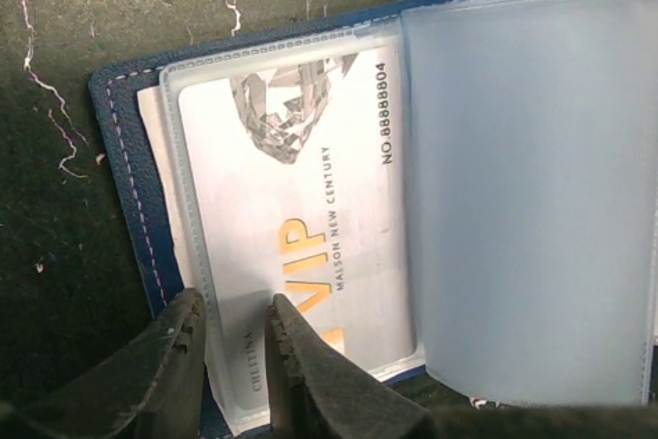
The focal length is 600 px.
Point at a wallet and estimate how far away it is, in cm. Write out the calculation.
Location: (388, 159)
Opposite edges: (376, 7), (455, 390)
Size in the image = √((455 − 376)² + (390 − 7)²) = 391 px
Physical size ≈ 10.3 cm
Depth = focal length × physical size / size in the image = 600 × 10.3 / 391 = 15.8 cm
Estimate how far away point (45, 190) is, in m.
0.14
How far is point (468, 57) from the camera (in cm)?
13.4
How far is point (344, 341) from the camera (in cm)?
15.9
